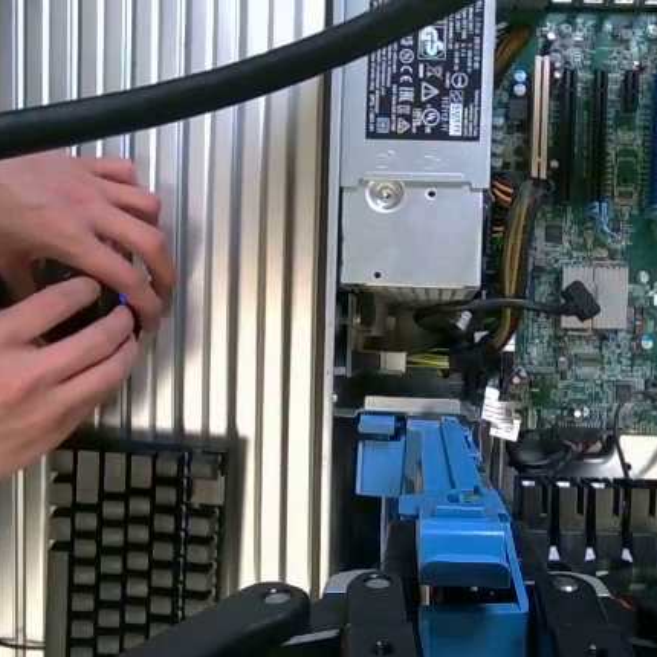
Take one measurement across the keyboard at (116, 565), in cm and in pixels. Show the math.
Physical size ≈ 12.3 cm
Edge pixels: (47, 563), (218, 568)
Size in the image = sqrt((218 - 47)^2 + (568 - 563)^2) = 171 px
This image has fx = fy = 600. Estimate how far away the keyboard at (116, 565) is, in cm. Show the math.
Depth = focal length * physical size / size in the image = 600 * 12.3 / 171 = 43.2 cm
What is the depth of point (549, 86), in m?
0.401
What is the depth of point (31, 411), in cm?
33.4
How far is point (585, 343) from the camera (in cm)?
41.6
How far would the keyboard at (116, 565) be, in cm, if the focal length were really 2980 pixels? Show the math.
Depth = focal length * physical size / size in the image = 2980 * 12.3 / 171 = 214.4 cm
